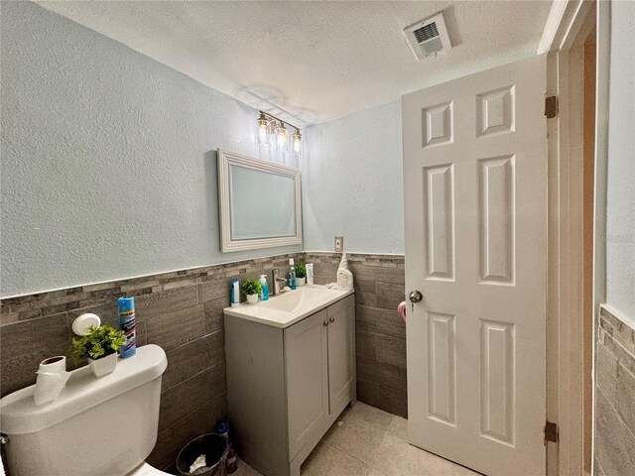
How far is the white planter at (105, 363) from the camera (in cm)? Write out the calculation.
Endpoints: (89, 366), (118, 359)
Real span ≈ 10.8 cm
Span in pixels = √((118 − 89)² + (366 − 359)²) = 30 px
Focal length ≈ 250 px
Depth = focal length × real span / span in pixels = 250 × 10.8 / 30 = 90.0 cm
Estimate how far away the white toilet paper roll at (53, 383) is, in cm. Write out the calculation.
Endpoints: (55, 356), (48, 402)
Real span ≈ 14.6 cm
Span in pixels = √((55 − 48)² + (402 − 356)²) = 47 px
Depth = focal length × real span / span in pixels = 250 × 14.6 / 47 = 77.7 cm
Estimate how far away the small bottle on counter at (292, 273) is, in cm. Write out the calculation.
Endpoints: (291, 257), (292, 289)
Real span ≈ 24.7 cm
Span in pixels = √((292 − 291)² + (289 − 257)²) = 32 px
Depth = focal length × real span / span in pixels = 250 × 24.7 / 32 = 193.0 cm
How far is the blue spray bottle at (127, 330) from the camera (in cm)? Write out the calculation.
Endpoints: (125, 296), (127, 358)
Real span ≈ 25.9 cm
Span in pixels = √((127 − 125)² + (358 − 296)²) = 62 px
Depth = focal length × real span / span in pixels = 250 × 25.9 / 62 = 104.4 cm
